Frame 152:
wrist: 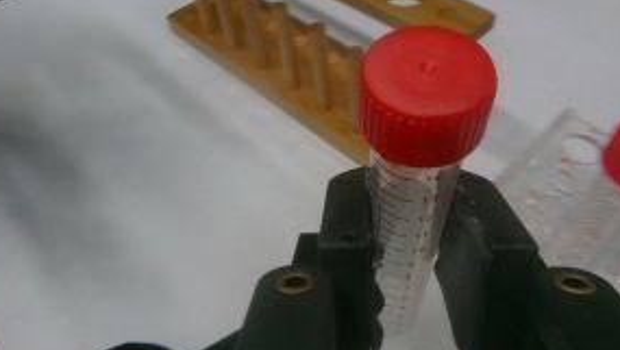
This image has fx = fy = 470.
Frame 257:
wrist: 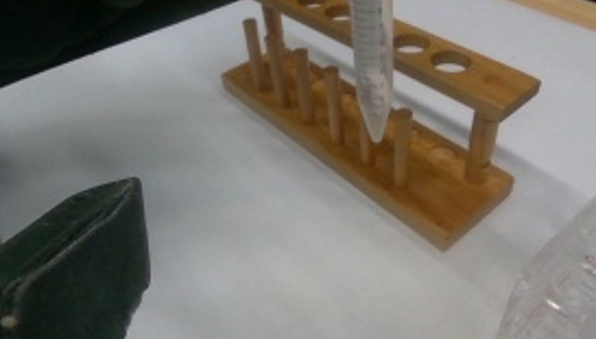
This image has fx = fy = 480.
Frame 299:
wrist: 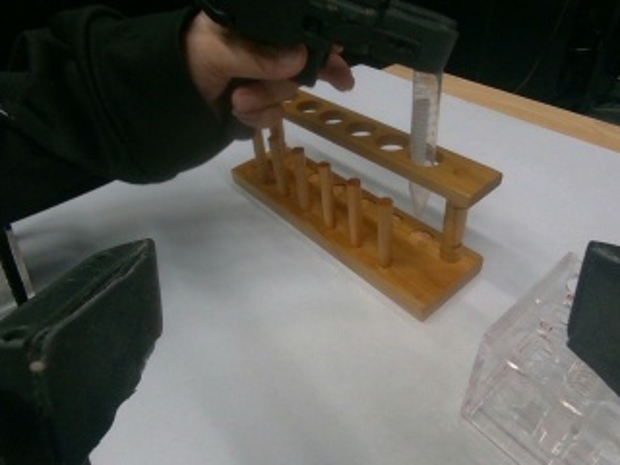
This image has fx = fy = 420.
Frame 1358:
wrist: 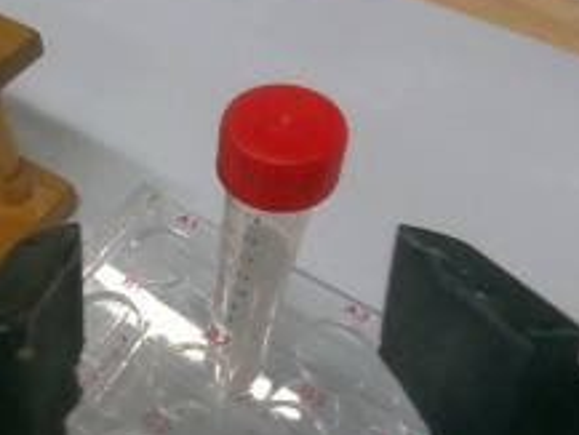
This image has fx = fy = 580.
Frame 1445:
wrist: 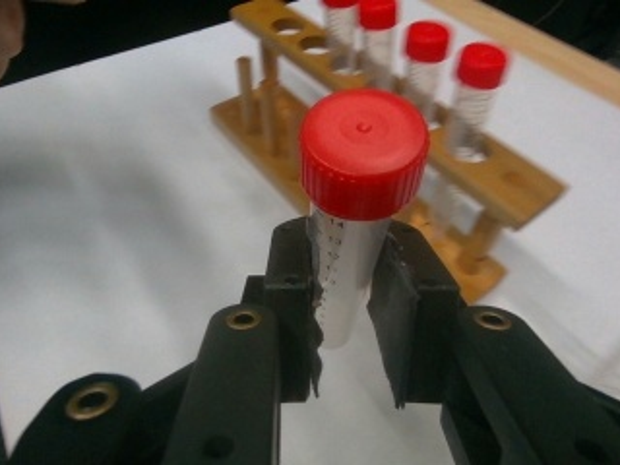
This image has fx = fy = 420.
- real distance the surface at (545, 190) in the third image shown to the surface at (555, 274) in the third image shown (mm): 195
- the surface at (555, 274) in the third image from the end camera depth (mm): 207
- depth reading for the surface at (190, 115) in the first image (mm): 330
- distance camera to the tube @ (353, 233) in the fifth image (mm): 78
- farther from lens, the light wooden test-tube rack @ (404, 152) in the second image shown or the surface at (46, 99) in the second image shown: surface at (46, 99) in the second image shown
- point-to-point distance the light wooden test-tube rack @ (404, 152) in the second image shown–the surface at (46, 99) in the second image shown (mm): 334
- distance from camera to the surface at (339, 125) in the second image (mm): 315
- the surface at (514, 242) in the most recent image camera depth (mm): 281
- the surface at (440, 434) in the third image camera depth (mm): 223
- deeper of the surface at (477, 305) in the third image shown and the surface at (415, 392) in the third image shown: surface at (477, 305) in the third image shown
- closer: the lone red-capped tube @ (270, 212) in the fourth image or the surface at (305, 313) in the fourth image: lone red-capped tube @ (270, 212) in the fourth image
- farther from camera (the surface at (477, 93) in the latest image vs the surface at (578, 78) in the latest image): surface at (578, 78) in the latest image
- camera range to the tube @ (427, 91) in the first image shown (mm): 59
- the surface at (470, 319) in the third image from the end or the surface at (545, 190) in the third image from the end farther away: surface at (545, 190) in the third image from the end
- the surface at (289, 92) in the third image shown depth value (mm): 262
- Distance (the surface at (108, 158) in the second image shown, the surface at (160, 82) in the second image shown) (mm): 104
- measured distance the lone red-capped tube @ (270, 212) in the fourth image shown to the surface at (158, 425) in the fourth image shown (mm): 55
